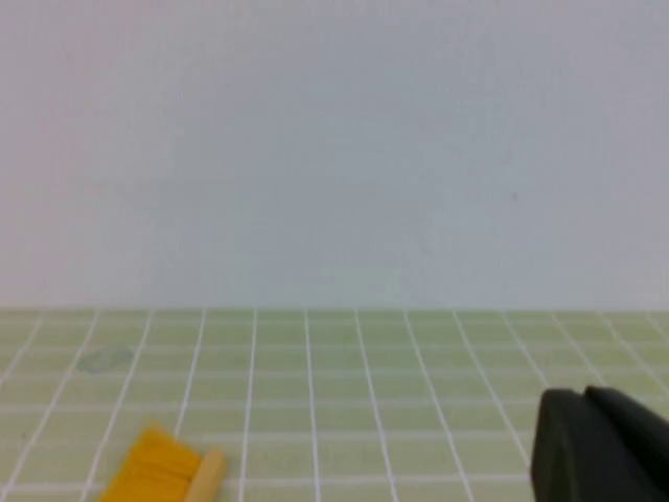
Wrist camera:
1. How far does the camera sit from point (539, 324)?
0.619 m
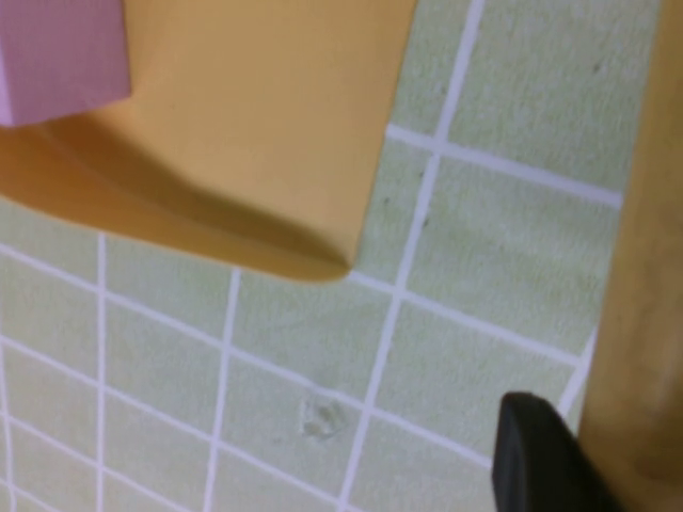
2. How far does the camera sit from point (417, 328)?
0.173 m
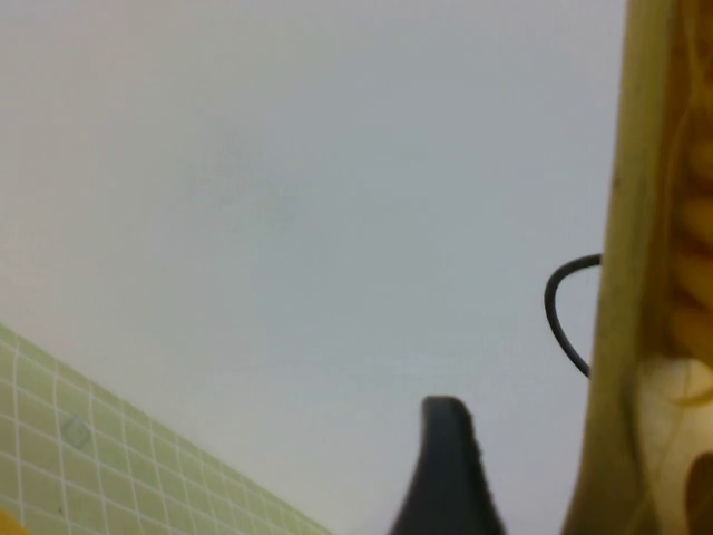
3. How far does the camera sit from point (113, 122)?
0.504 m
